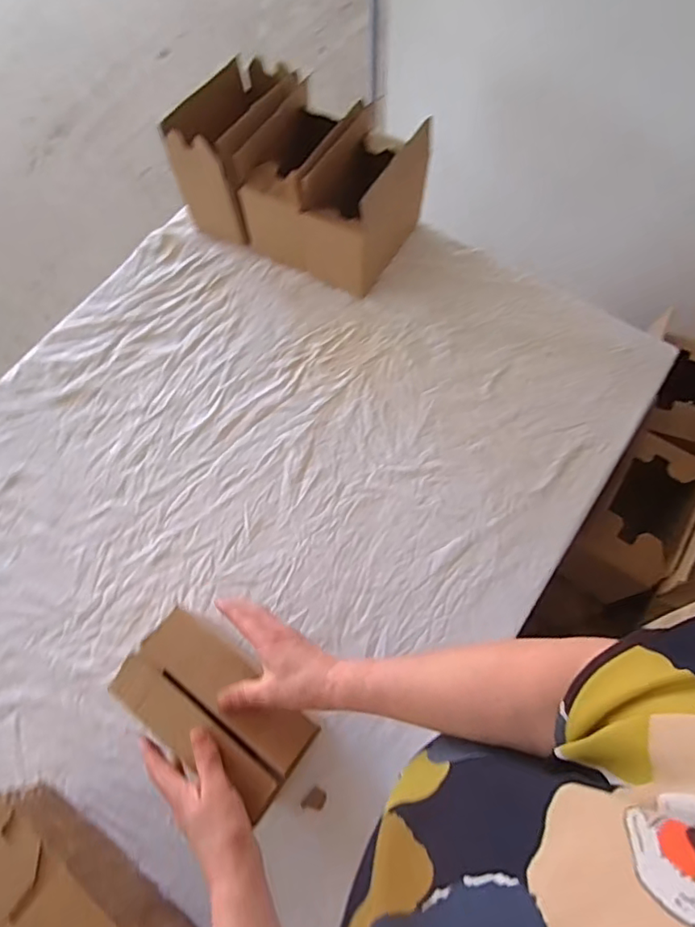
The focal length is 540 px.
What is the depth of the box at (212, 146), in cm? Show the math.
Endpoints: (257, 57), (200, 232)
True span ≈ 30.3 cm
Span in the image = √((257 - 200)² + (232 - 57)²) = 184 px
Depth = focal length × true span / span in the image = 540 × 30.3 / 184 = 88.9 cm
